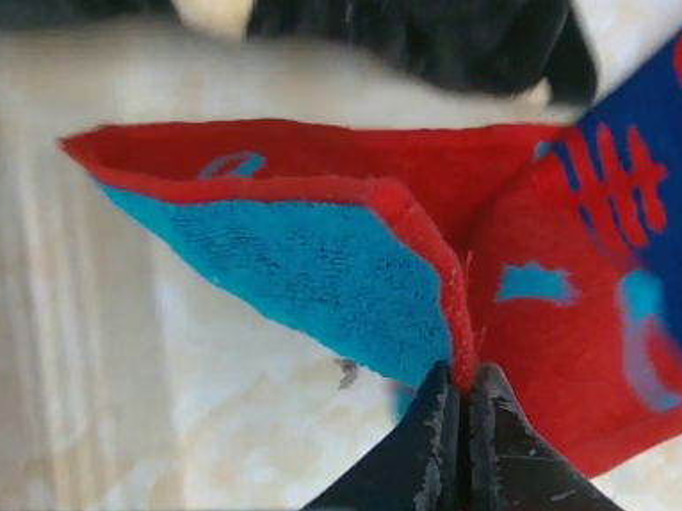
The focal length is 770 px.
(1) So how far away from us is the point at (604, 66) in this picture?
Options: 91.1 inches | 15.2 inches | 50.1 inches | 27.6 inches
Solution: 15.2 inches
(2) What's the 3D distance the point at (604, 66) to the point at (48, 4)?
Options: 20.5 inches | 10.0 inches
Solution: 10.0 inches
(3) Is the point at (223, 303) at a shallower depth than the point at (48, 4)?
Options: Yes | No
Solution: No
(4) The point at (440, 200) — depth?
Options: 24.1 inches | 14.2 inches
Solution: 14.2 inches
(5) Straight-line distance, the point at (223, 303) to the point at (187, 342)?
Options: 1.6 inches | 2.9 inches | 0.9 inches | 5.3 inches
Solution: 0.9 inches
